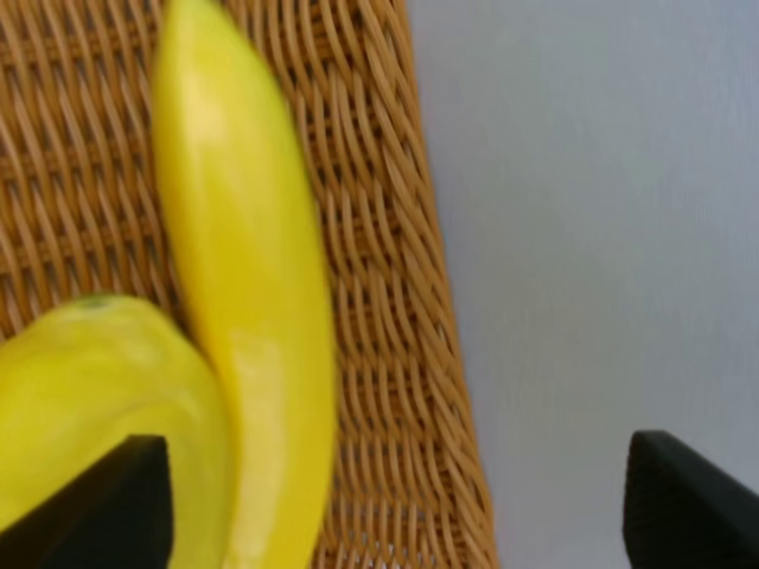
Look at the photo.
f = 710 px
(1) How should I move, left or right, to get my gripper in line with the yellow lemon @ 96,404?
(1) right
(2) left
Solution: (2) left
(2) How should I move, left or right, to get my gripper in line with the banana @ 250,295?
(1) right
(2) left
Solution: (2) left
(3) For the TCP to reach the orange-tan basket @ 380,236, what translation is needed in the TCP frame? Report lengths in cm.
Solution: 0.4 cm left, then 1.7 cm up, then 7.6 cm forward.
(4) Along the approach direction, how far is the banana @ 250,295 past the fingertips?
(1) 5.1 cm
(2) 18.3 cm
(3) 7.8 cm
(4) 12.0 cm
Solution: (1) 5.1 cm
(5) How much farther forward along the tool axis is the yellow lemon @ 96,404 than the fingertips?
(1) 14.8 cm
(2) 7.9 cm
(3) 4.2 cm
(4) 2.3 cm
Solution: (4) 2.3 cm
